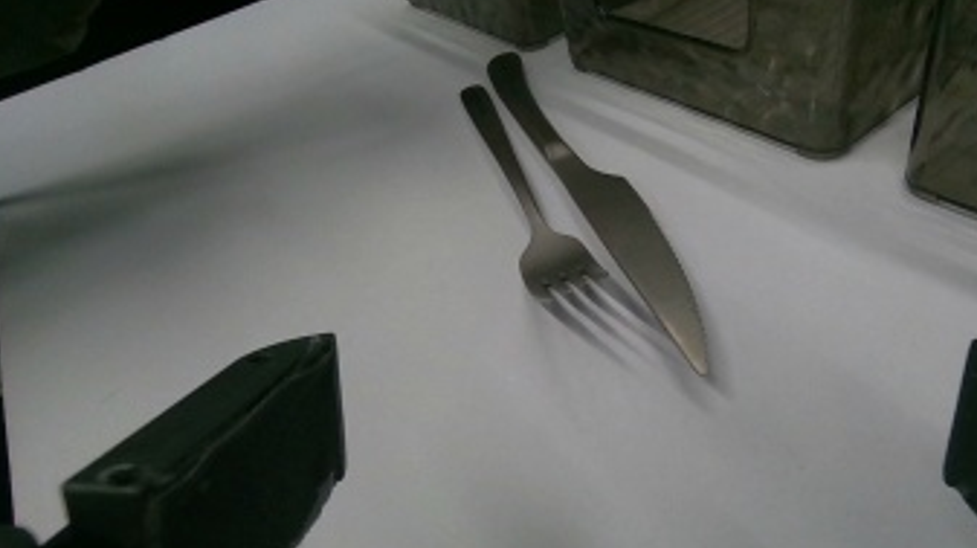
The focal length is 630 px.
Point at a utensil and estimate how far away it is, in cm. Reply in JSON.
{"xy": [607, 198], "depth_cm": 22.0}
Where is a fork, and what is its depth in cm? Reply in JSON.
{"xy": [560, 268], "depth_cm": 20.2}
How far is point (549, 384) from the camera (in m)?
0.17
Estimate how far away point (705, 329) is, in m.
0.18
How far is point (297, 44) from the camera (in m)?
0.41
